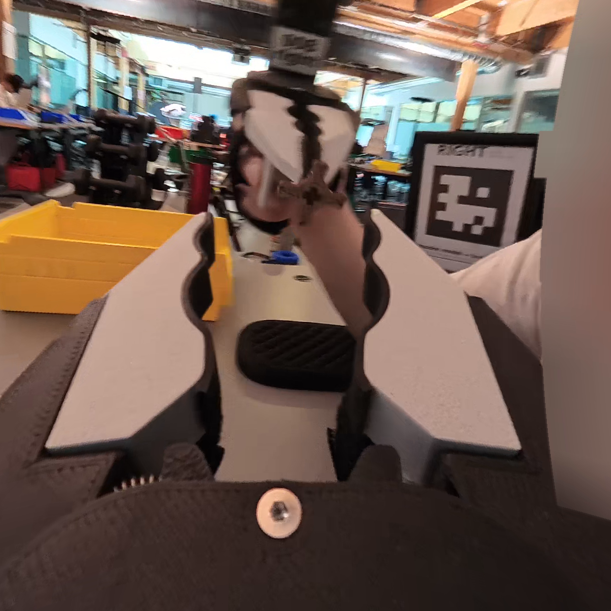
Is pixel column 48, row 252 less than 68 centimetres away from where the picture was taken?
yes
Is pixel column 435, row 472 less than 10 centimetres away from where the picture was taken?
yes
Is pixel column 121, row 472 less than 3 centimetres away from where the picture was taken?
no
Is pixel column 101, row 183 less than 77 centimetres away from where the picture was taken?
no
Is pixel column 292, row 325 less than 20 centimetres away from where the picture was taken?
no
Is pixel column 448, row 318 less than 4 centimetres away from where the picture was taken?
no
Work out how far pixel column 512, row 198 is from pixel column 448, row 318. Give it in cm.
75.3 centimetres
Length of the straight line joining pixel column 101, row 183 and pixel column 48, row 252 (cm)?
66.2 centimetres
